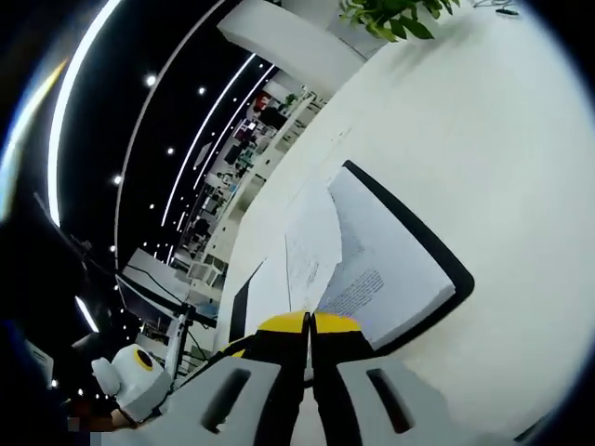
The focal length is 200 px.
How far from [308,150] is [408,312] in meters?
0.647

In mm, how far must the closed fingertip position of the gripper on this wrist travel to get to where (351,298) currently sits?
71

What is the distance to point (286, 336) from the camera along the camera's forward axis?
7.9 centimetres

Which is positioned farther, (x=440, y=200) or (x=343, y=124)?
(x=343, y=124)

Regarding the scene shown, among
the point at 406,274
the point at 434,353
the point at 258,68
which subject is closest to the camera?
the point at 434,353

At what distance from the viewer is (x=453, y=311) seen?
0.339 ft

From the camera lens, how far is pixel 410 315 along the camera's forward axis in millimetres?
123

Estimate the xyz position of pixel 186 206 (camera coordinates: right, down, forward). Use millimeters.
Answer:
(-3672, -652, 5244)

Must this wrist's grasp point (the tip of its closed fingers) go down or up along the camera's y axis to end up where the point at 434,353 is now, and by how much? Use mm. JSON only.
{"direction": "down", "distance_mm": 30}

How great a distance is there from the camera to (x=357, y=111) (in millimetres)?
459

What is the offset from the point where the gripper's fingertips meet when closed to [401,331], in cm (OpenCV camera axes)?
(7.3, 2.1, 0.2)

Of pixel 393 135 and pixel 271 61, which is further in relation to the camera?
pixel 271 61

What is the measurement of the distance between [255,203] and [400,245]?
0.940 meters

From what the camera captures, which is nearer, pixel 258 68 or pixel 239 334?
pixel 239 334

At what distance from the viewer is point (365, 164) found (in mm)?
300

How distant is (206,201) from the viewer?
5319mm

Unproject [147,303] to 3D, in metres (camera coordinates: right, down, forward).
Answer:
(-0.472, 0.226, 0.411)

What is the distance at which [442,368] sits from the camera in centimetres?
8.5

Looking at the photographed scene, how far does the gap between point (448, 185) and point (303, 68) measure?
2.713 metres

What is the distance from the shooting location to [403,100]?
285 mm

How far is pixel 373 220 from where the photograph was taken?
21.2 cm

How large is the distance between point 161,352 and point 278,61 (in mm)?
7344

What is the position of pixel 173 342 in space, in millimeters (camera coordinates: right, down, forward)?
(-391, 340, 409)

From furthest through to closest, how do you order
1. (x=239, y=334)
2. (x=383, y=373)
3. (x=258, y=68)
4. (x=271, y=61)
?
(x=258, y=68), (x=271, y=61), (x=239, y=334), (x=383, y=373)

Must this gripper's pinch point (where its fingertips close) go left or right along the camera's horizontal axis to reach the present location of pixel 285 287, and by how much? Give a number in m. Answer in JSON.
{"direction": "left", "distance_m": 0.035}

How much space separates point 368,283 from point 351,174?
0.649 feet

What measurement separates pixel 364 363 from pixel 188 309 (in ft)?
2.289
